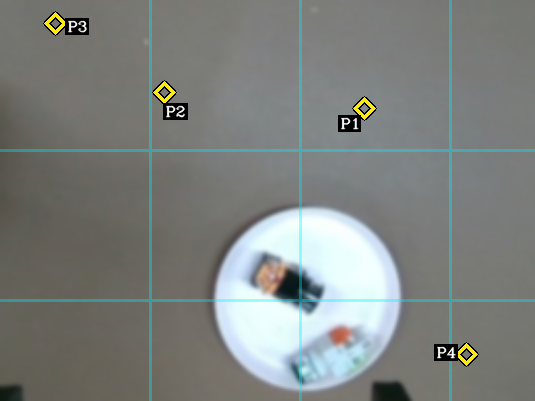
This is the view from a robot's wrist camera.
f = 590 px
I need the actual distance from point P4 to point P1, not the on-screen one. 27.9 cm
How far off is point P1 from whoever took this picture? 59.2 cm
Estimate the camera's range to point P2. 57.2 cm
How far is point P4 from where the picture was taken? 63.0 cm
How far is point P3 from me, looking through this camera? 55.5 cm
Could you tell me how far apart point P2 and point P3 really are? 12.5 cm
